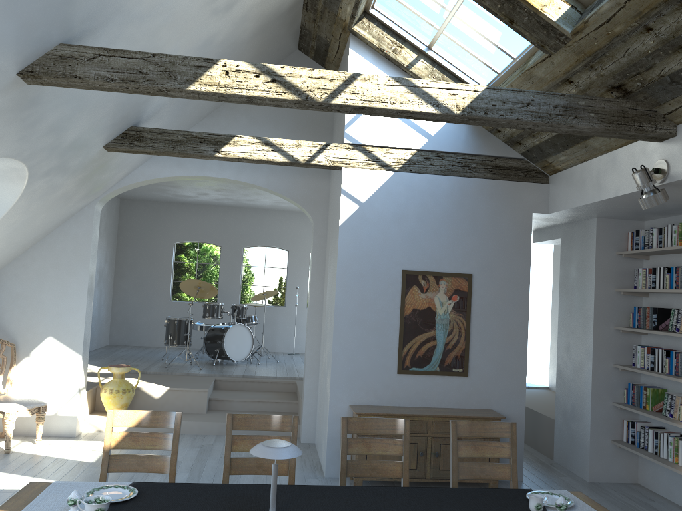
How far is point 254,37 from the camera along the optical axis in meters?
6.00

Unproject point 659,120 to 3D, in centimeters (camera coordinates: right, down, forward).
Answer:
(231, -98, 429)

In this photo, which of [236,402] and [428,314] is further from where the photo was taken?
[236,402]

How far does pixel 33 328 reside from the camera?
675cm

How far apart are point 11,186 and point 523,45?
467 cm

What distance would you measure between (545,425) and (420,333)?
2371mm

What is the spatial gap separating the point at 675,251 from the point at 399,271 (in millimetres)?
2611

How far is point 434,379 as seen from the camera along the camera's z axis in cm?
599

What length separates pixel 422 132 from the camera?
20.1 feet

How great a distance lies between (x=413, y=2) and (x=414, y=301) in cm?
286

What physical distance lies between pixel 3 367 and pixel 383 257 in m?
4.36

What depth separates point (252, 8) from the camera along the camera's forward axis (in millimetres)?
5372

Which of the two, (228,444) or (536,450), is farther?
(536,450)

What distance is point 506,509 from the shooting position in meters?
3.09

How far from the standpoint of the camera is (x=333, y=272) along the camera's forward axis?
6231mm

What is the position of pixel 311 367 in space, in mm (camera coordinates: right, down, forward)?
(-357, 1350, 7106)

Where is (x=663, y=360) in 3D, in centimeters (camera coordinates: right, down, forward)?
(308, 101, 566)

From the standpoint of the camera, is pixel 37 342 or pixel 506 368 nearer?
pixel 506 368

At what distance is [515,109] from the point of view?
416 centimetres

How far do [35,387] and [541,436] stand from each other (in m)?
5.98

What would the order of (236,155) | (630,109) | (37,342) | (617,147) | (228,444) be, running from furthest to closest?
(37,342) → (236,155) → (617,147) → (630,109) → (228,444)

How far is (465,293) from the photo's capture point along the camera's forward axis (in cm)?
607

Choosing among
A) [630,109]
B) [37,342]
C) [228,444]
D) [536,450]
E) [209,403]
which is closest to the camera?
[228,444]
